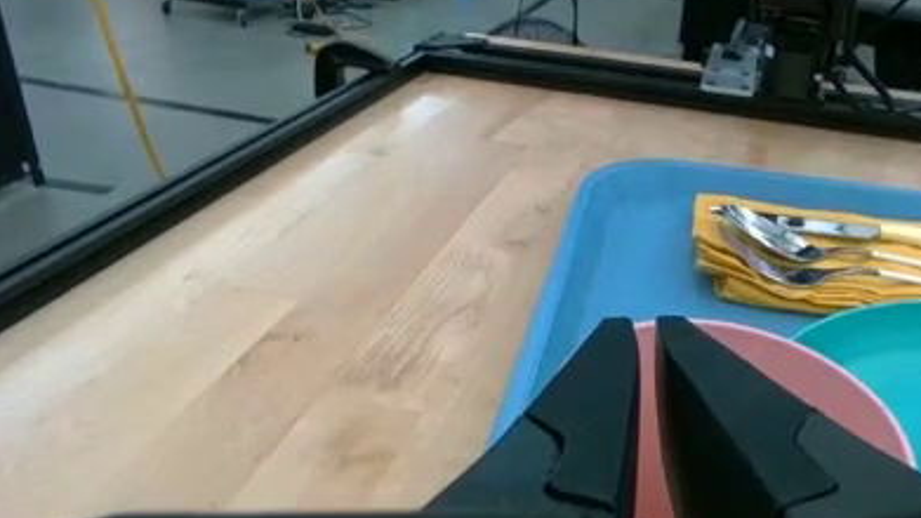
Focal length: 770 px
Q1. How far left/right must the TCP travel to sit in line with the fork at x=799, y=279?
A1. Right: 11.9 cm

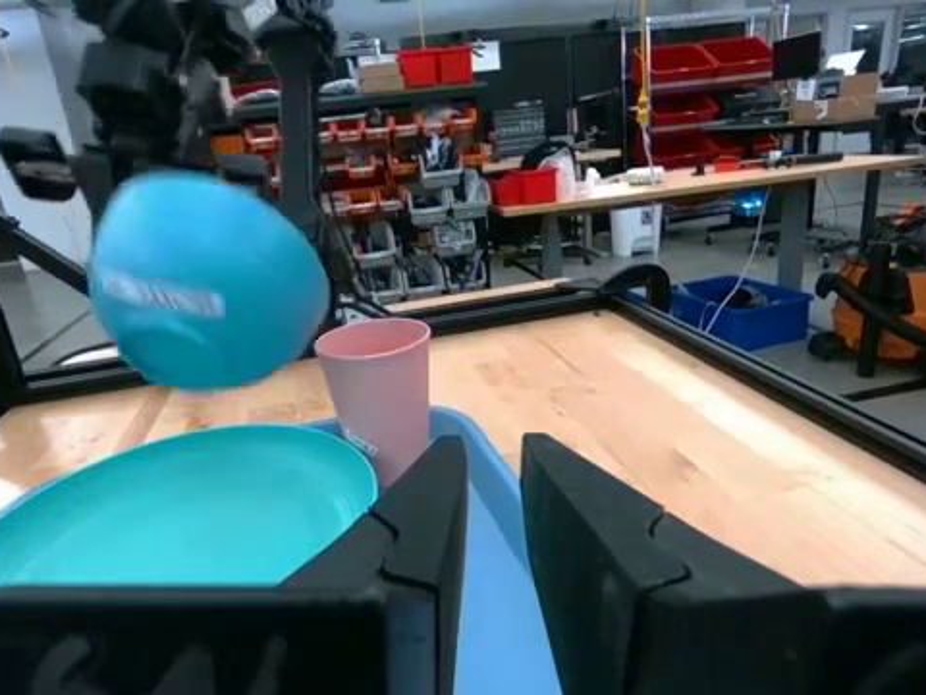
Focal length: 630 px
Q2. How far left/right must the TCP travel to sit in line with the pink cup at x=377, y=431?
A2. Left: 4.8 cm

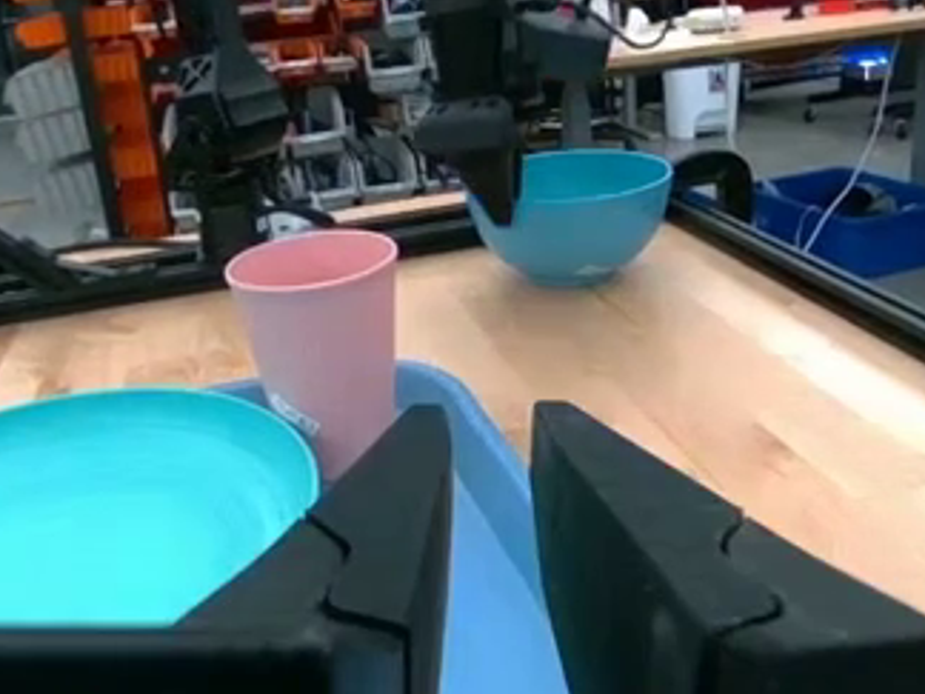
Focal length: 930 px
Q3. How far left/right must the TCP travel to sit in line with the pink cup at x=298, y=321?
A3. Left: 5.6 cm

